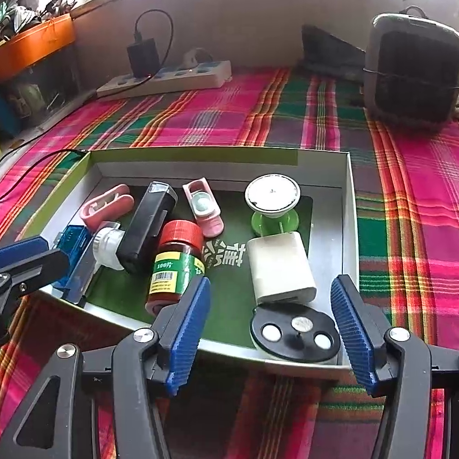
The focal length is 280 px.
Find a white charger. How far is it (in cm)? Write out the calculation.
Location: (281, 272)
Opposite edges: (252, 276), (309, 265)
Apparent span = √((309 − 252)² + (276 − 265)²) = 58 px
True span ≈ 3.2 cm
Distance from the camera = focal length × true span ÷ apparent span = 280 × 3.2 ÷ 58 = 15.4 cm
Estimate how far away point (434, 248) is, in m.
0.175
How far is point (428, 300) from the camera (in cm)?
14.7
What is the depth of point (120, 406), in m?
0.046
